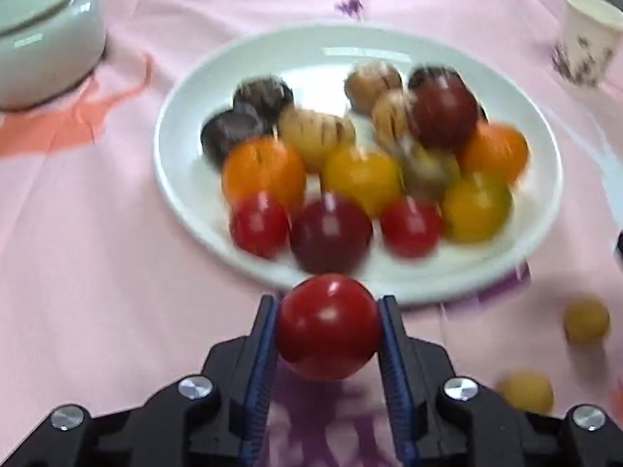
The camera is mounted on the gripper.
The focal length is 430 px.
[request] With a barrier placed midway between the paper cup and the red cherry tomato near (327, 326), which side of it in the image, left or right, would the arm reach to grab the red cherry tomato near (327, 326)?
[reply] Left
[request] If the image is turned a quarter turn clockwise, does the paper cup end up higher or lower than the red cherry tomato near (327, 326)?
[reply] Lower
[request] If the camera may only move in a straight line, which of the red cherry tomato near (327, 326) or the paper cup is the longer trip to bump?
[reply] The paper cup
